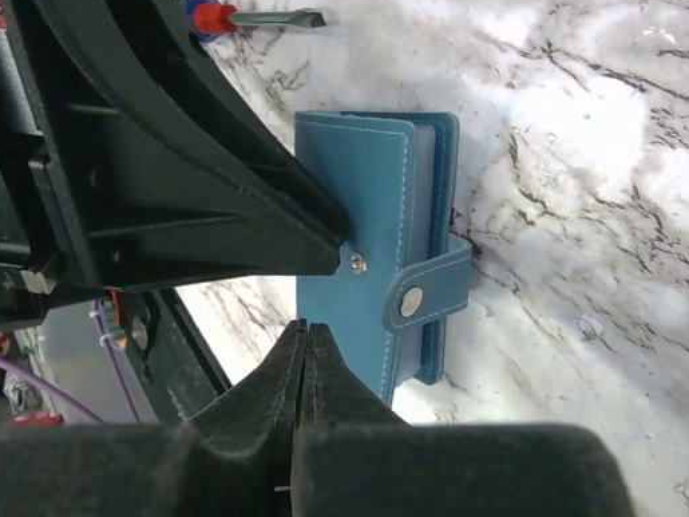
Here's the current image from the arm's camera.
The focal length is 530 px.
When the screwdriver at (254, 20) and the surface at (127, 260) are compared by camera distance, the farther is the screwdriver at (254, 20).
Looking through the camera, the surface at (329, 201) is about 18.7 cm away.
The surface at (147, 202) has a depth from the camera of 16.0 cm.
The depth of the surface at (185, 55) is 16.3 cm.
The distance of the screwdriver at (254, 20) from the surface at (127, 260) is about 12.9 cm.
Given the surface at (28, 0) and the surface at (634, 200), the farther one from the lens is the surface at (634, 200).
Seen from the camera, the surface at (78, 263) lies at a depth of 16.0 cm.
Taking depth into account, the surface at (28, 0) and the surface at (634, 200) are 15.7 cm apart.
